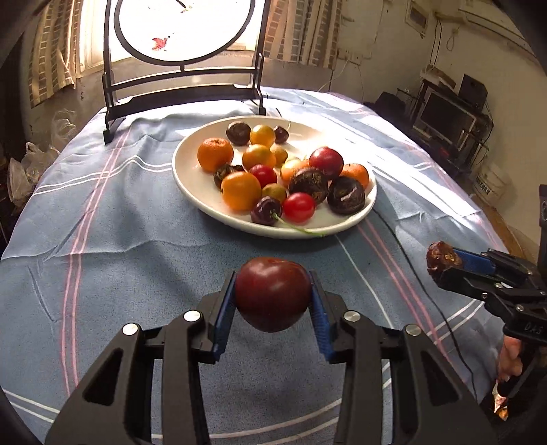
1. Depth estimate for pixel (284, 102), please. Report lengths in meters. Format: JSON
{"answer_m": 0.530}
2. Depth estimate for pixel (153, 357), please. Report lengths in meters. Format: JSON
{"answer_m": 0.065}
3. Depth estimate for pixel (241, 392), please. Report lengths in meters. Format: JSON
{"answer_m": 0.109}
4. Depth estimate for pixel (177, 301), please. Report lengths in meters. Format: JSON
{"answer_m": 0.146}
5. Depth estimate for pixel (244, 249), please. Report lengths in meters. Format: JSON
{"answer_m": 0.189}
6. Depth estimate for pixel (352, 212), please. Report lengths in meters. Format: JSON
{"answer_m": 0.209}
